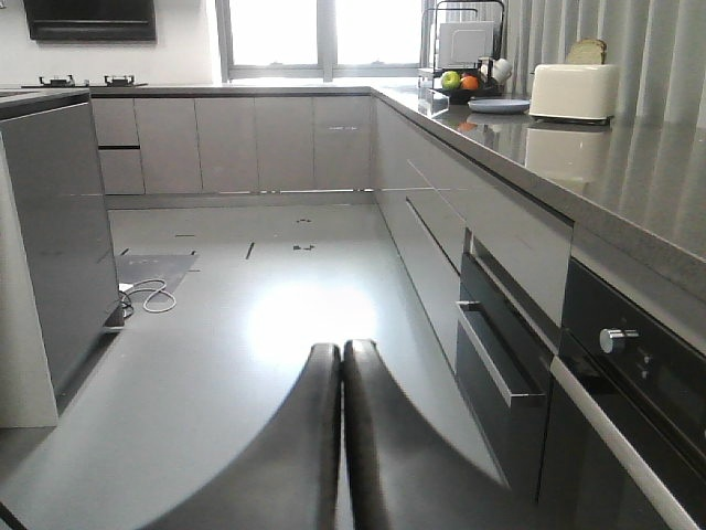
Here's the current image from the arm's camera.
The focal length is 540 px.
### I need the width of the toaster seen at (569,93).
0.14 metres.

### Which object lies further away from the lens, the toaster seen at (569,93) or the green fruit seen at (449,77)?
The green fruit.

